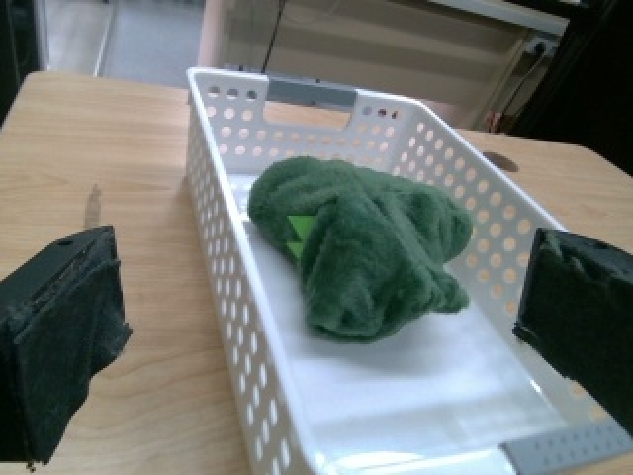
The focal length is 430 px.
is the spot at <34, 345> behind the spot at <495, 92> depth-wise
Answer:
no
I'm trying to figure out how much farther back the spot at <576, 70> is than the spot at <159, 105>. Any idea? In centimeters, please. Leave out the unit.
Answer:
106
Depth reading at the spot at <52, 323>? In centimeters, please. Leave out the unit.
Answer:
6
